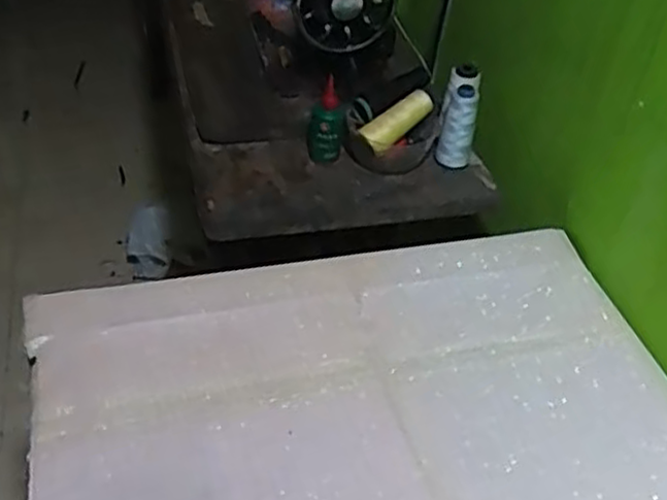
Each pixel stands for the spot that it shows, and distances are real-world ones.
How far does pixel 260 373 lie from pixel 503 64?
1.878 ft

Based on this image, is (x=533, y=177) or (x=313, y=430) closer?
(x=313, y=430)

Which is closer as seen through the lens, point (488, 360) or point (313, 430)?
point (313, 430)

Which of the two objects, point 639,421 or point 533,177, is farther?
point 533,177

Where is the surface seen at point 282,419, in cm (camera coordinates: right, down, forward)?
(-4.6, 15.5, 69.6)

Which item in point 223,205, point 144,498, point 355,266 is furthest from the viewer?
point 223,205

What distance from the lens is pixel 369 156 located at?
3.270 ft

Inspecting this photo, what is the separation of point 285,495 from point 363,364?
0.16 m

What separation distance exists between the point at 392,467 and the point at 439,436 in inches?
2.25

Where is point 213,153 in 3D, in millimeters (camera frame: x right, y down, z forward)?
(-159, -129, 998)

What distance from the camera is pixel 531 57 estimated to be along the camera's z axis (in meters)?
0.99

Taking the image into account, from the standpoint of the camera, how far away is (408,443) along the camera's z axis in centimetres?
68.9

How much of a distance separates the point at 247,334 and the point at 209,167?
291 mm

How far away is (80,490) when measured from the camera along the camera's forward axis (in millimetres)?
636

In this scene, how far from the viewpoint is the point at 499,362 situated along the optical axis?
0.77m

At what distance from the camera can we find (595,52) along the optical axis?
0.86 meters

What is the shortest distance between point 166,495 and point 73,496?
0.07 meters

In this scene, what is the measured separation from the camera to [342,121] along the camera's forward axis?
3.239 ft

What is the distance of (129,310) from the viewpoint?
77.5 centimetres

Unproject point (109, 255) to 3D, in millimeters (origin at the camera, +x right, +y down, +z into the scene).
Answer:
(-587, 13, 1991)

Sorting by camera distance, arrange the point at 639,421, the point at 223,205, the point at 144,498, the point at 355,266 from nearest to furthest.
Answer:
1. the point at 144,498
2. the point at 639,421
3. the point at 355,266
4. the point at 223,205

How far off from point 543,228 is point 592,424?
282 millimetres

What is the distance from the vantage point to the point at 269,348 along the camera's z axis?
2.461 ft
